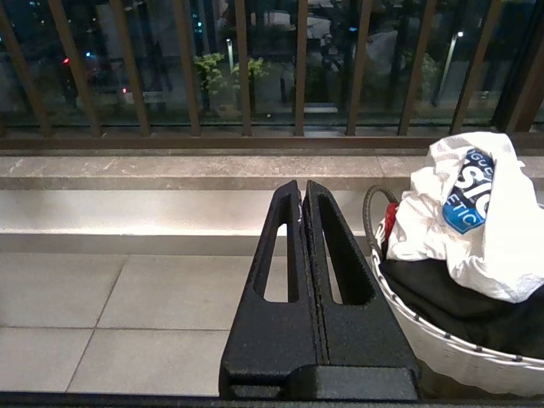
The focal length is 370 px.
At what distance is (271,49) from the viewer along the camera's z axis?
0.822 metres

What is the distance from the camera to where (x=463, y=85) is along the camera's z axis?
848 millimetres

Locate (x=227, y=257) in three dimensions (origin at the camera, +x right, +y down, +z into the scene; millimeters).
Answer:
(-127, 152, 1042)

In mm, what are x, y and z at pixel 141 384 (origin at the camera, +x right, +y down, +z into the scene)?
(-275, 380, 760)

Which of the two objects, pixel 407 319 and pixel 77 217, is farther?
pixel 77 217

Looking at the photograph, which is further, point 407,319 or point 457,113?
point 457,113

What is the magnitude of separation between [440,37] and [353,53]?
19.1 centimetres

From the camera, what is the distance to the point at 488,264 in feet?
1.626

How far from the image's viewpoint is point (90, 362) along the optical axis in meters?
0.798

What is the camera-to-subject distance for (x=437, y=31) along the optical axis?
2.624 feet

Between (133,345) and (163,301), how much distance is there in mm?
130

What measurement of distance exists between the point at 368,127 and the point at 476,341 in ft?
1.885

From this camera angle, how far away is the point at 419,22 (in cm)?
77.8

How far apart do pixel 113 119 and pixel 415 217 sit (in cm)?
76.2

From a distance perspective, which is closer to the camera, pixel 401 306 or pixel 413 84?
pixel 401 306

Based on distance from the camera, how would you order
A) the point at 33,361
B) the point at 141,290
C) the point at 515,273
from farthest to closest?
the point at 141,290
the point at 33,361
the point at 515,273

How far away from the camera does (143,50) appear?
82.4 cm

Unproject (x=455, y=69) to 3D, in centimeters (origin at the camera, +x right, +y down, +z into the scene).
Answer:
(42.5, -31.2, 85.4)

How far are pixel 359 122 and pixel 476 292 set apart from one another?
0.531 metres

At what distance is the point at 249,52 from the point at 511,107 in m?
0.634

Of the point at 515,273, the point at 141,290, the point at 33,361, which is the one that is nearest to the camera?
the point at 515,273

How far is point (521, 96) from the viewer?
845mm

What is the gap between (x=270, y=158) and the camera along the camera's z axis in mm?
927
